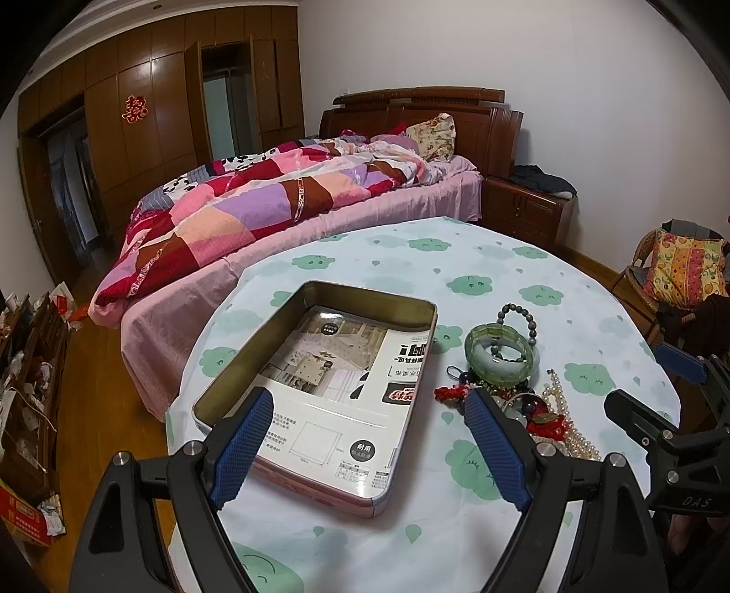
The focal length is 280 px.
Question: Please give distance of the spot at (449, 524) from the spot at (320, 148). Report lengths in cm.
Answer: 165.8 centimetres

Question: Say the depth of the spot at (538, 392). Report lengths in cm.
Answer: 22.8 centimetres

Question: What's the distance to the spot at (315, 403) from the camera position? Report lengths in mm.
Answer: 232 millimetres

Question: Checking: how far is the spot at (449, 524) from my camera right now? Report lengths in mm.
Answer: 146 millimetres

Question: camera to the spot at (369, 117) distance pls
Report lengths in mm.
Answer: 1987 millimetres

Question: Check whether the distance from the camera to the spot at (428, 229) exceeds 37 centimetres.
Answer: Yes

